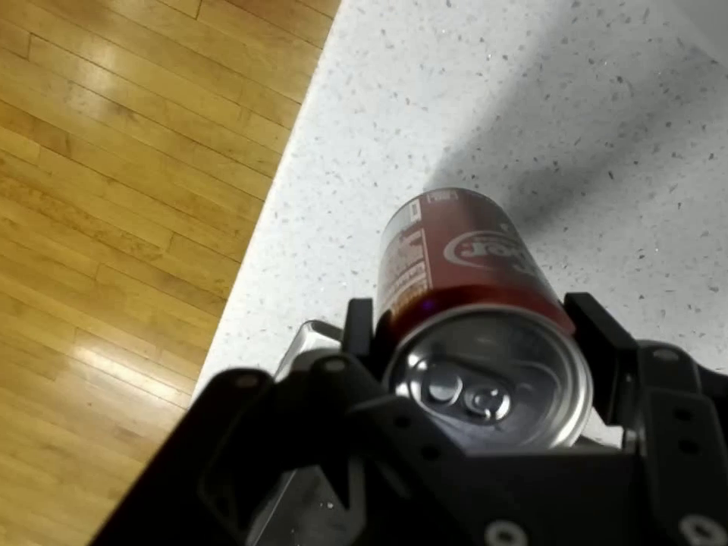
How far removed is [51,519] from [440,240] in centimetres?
215.0

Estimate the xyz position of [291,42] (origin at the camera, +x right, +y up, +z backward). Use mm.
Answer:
(-138, 440, -1061)

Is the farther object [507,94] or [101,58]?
[101,58]

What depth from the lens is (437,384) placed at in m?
0.140

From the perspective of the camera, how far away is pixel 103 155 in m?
1.225

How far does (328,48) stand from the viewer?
0.239 metres

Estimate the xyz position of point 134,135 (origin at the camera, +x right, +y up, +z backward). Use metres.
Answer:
(-0.490, 0.295, -1.193)

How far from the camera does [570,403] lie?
0.138 m

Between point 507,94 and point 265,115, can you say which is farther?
point 265,115

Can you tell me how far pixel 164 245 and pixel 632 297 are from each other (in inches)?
47.25

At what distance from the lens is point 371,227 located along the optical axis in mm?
270

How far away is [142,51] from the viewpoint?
3.646 feet

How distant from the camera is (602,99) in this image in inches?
8.93

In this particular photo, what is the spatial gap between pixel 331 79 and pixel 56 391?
1.634 meters

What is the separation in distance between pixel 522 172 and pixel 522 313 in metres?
0.127

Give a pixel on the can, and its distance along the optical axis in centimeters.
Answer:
[475, 258], 15.3 centimeters

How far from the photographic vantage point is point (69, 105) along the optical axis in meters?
1.186

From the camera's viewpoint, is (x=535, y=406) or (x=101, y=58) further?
(x=101, y=58)
